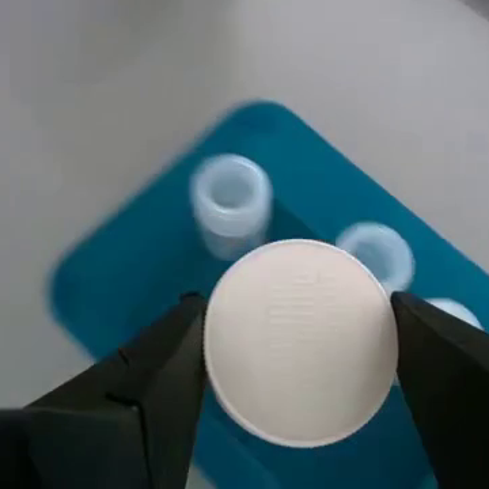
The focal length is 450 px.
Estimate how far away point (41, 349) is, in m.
0.225
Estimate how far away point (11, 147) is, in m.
0.261
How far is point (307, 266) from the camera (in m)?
0.106
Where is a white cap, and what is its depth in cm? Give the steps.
Pixel: (299, 341)
Opposite edges: (300, 239), (300, 447)
Apparent size = 447 − 239 = 208 px
Physical size ≈ 4.7 cm
Distance = focal length × physical size ÷ apparent size = 450 × 4.7 ÷ 208 = 10.2 cm
